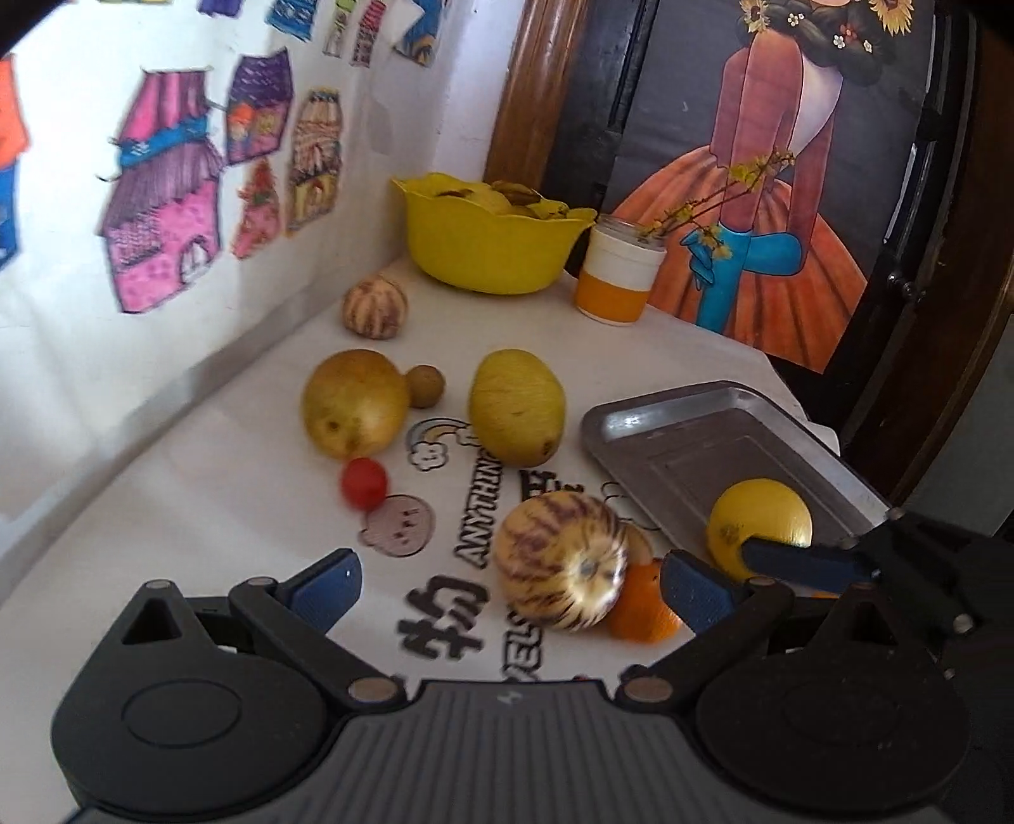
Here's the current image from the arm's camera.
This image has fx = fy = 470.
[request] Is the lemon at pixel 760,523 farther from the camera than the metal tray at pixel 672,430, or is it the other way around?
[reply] metal tray
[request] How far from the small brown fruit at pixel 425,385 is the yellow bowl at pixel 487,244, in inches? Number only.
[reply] 7.6
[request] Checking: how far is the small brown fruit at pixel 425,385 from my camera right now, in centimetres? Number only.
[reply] 27.0
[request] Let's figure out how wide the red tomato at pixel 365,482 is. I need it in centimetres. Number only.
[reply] 2.4
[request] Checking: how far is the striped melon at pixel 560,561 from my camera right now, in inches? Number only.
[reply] 6.0
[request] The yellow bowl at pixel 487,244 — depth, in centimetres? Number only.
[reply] 39.5
